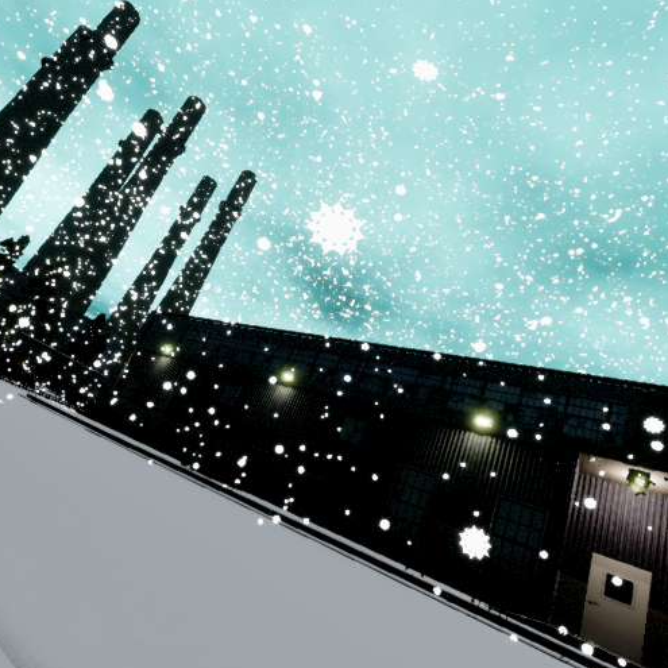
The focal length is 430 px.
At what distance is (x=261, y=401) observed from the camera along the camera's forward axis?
20.7 metres

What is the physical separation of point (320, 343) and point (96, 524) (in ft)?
58.0

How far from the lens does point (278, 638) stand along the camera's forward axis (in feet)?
8.53

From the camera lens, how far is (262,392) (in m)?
20.9

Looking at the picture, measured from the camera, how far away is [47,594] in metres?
1.14

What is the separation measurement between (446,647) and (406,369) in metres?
13.9

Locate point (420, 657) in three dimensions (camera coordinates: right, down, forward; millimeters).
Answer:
(739, 2832, 3756)

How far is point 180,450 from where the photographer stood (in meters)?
21.3

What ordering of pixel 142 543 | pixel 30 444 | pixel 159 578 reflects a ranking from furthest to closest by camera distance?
1. pixel 30 444
2. pixel 142 543
3. pixel 159 578

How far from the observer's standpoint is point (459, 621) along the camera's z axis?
8.00 meters

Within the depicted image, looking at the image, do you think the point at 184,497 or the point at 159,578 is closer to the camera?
the point at 159,578

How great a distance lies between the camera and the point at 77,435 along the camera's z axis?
40.6ft

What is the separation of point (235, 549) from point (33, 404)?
63.3 feet

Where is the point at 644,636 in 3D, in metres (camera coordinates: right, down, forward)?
(8.96, 8.82, 12.98)

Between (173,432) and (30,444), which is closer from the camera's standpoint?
(30,444)

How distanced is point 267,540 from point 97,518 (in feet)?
14.3

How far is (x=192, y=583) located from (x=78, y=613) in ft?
7.01

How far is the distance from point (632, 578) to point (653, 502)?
2.44m

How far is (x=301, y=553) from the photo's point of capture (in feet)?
24.9

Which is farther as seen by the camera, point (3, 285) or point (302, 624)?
point (3, 285)

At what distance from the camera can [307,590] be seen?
14.7 ft

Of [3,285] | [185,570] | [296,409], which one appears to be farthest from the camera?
[3,285]

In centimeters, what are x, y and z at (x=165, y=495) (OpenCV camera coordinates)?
(-292, 281, 719)
